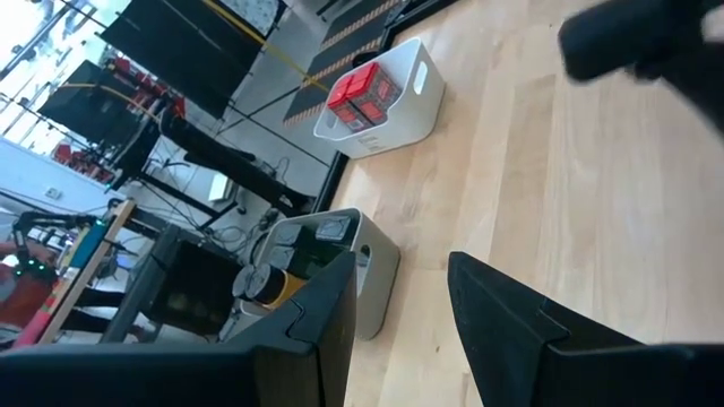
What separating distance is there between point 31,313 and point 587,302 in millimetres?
3125

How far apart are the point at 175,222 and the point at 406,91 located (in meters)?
3.32

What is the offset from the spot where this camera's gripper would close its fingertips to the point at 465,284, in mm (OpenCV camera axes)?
(14, -1, -22)

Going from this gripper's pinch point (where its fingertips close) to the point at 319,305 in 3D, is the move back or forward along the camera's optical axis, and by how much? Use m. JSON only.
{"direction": "back", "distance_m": 0.040}

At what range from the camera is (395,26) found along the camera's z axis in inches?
30.36

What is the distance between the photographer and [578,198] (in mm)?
335

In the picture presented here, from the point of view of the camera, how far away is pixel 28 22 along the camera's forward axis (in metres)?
3.47

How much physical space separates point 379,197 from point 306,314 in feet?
1.57

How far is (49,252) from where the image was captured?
7.943ft

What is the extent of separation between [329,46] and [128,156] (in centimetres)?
213.4

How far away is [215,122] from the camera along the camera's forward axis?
4971 millimetres

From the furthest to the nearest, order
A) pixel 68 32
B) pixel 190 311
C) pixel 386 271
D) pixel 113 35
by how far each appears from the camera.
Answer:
pixel 113 35, pixel 68 32, pixel 190 311, pixel 386 271

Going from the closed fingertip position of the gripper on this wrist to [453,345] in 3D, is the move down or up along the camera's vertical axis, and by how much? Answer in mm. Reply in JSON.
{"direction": "down", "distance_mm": 112}

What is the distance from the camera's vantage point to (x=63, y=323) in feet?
7.56

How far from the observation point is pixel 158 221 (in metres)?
2.59

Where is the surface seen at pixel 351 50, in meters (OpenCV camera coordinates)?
(-0.123, -1.401, 3.258)

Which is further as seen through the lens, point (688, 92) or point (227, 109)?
point (227, 109)

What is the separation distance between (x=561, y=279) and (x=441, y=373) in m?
0.14

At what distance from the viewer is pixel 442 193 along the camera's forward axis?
0.46 meters

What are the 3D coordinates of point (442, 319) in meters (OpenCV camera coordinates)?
(0.078, 0.113, 0.368)

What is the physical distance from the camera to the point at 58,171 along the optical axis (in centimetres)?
327.0

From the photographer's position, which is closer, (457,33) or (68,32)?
(457,33)

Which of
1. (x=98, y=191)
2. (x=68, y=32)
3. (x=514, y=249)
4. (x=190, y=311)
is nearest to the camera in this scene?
(x=514, y=249)

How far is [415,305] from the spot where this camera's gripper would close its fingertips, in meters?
0.31

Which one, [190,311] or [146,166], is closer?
[190,311]

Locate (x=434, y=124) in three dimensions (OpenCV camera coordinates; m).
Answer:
(0.102, -0.121, 0.537)

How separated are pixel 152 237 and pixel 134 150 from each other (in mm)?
684
